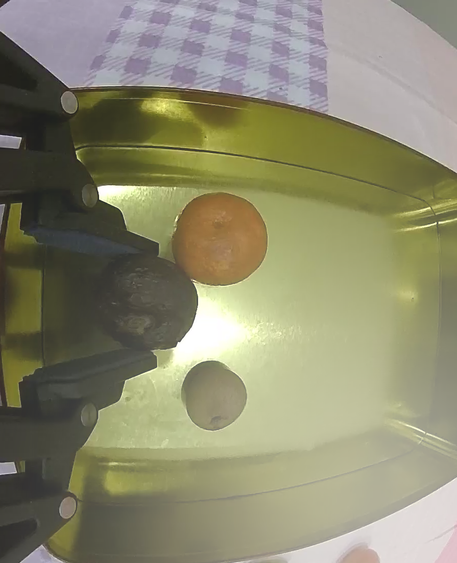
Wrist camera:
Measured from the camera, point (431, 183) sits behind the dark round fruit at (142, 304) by 4.4 centimetres.
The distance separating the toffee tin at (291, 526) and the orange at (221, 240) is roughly 12.9 centimetres.
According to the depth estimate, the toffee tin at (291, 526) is 10.8 centimetres from the camera.
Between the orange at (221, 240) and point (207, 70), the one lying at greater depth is point (207, 70).
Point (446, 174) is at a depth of 13.1 centimetres.
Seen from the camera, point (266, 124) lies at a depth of 11.4 centimetres.
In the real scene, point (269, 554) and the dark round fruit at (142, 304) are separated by 11.2 centimetres, point to point.
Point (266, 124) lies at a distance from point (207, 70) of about 7.0 centimetres.
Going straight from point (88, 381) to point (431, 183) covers 18.9 centimetres.
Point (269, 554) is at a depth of 9.1 centimetres.
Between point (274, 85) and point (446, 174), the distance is 10.8 centimetres.
